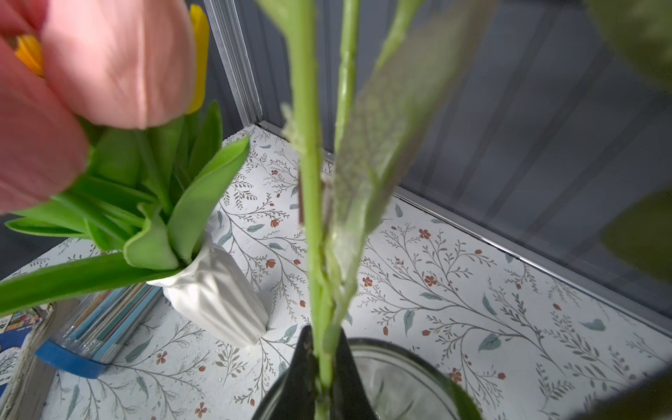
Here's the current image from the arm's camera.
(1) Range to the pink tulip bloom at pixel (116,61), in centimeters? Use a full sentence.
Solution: From the viewpoint of this photo, the pink tulip bloom at pixel (116,61) is 6.3 cm away.
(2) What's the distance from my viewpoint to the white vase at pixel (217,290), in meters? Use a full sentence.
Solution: From the viewpoint of this photo, the white vase at pixel (217,290) is 0.192 m away.
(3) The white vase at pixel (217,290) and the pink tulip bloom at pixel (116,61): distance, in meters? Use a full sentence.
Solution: The straight-line distance between the white vase at pixel (217,290) and the pink tulip bloom at pixel (116,61) is 0.167 m.
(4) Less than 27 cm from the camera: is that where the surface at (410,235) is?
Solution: No
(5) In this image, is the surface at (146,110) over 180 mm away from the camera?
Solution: No
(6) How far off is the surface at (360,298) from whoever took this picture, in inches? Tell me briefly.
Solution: The surface at (360,298) sits 13.0 in from the camera.
